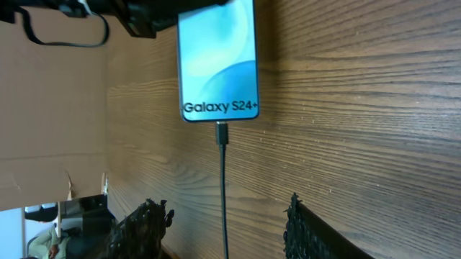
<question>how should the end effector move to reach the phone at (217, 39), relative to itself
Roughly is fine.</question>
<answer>left 0 in, up 2 in, forward 6 in</answer>
